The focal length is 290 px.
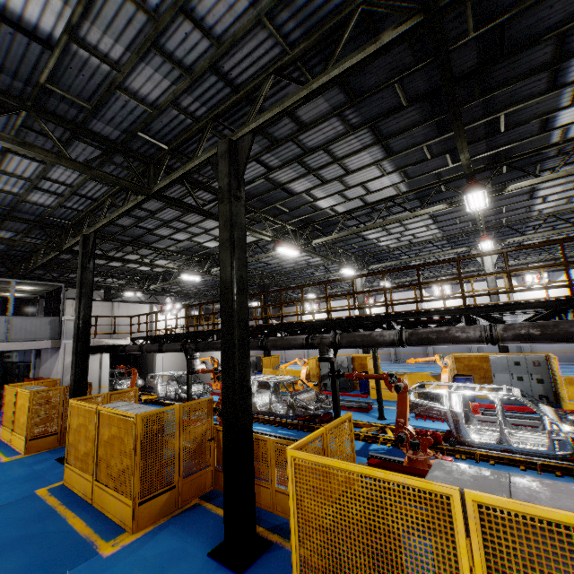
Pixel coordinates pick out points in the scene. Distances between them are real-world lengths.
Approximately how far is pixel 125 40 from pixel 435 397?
12716 mm

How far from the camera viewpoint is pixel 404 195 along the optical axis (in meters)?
11.6

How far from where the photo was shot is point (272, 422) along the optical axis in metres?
12.3

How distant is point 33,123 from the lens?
701 cm

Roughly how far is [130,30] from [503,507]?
830 cm

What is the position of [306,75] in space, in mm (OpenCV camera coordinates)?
(408, -4464, 6066)

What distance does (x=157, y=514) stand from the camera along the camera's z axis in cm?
615

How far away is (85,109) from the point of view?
6703 mm

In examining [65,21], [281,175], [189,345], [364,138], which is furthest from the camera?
[189,345]

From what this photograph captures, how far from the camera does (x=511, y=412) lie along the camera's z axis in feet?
39.5

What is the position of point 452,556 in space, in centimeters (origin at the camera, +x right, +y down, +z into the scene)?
(151, 246, 262)

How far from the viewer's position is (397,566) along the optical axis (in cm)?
390

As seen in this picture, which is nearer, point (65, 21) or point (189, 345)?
point (65, 21)

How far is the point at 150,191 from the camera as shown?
8.43 meters

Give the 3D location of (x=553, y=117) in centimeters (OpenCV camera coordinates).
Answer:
(731, -463, 786)

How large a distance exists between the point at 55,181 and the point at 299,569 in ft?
39.2

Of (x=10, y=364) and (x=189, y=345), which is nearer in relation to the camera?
(x=189, y=345)

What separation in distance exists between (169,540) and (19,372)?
20.6 metres

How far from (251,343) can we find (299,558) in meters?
7.71

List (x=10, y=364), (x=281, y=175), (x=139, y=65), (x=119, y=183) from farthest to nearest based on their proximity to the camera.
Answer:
(x=10, y=364), (x=281, y=175), (x=119, y=183), (x=139, y=65)

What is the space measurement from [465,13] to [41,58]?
7.86 meters

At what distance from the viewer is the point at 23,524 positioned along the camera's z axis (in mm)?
6270

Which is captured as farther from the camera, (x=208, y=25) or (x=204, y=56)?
(x=204, y=56)
